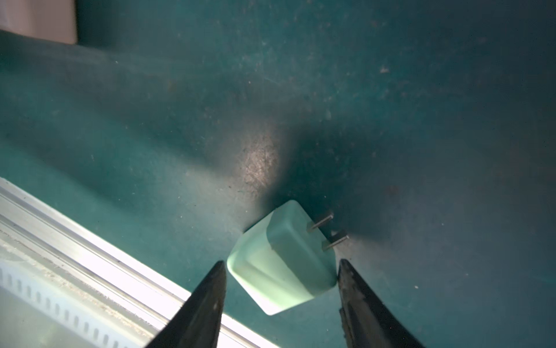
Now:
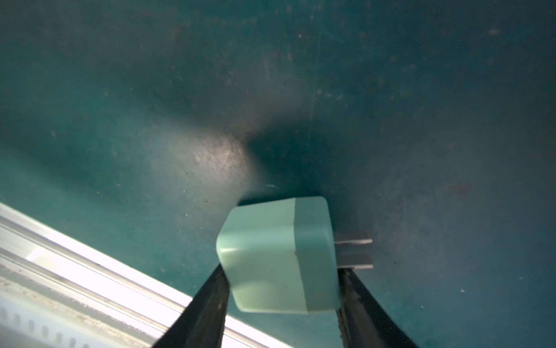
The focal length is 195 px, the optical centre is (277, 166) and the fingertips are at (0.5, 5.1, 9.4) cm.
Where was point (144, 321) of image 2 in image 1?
[151, 314]
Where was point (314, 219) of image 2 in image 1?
[281, 218]
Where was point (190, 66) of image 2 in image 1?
[180, 106]
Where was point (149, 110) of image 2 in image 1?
[154, 137]
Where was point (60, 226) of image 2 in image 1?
[92, 227]
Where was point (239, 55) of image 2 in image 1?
[211, 97]
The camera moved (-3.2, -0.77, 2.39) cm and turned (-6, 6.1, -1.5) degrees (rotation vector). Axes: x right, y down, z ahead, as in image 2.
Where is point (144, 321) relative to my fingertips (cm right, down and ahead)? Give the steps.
Match in image 1: (151, 314)
Lens distortion: small
Without the rotation = (151, 314) rotated by (6, -6.1, 1.5) degrees = (126, 290)
Parallax in y = 290 - 321 = -31 px
Pixels from centre = 290 - 166 = 124 px
Depth = (focal length × move down - pixels from centre × move ahead) / parallax = (195 × (-0.77) - 124 × 2.39) / (-31) = (-150.15 - 296.36) / (-31) = -446.51 / (-31) = 14.4 cm
Right of the camera ≈ -9.9 cm
Down from the camera ≈ 10.7 cm
From the fingertips = (right, down, depth) - fingertips = (-9.9, 10.7, 14.4) - (0.5, 5.1, 9.4) = (-10.4, 5.6, 5.0) cm
Between the fingers? no
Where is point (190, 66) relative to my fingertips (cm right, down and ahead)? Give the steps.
Match in image 1: (180, 106)
Lens distortion: small
Without the rotation = (180, 106) rotated by (6, -6.1, 1.5) degrees = (150, 75)
Parallax in x = 150 - 190 = -40 px
Pixels from centre = 150 - 277 = -127 px
Depth = (focal length × move right - pixels from centre × move ahead) / parallax = (195 × (-3.2) - (-127) × 2.39) / (-40) = (-624 - (-303.53)) / (-40) = -320.47 / (-40) = 8.0 cm
Right of the camera ≈ -3.5 cm
Down from the camera ≈ -3.8 cm
From the fingertips = (right, down, depth) - fingertips = (-3.5, -3.8, 8.0) - (0.5, 5.1, 9.4) = (-4.0, -8.9, -1.4) cm
Between the fingers? no
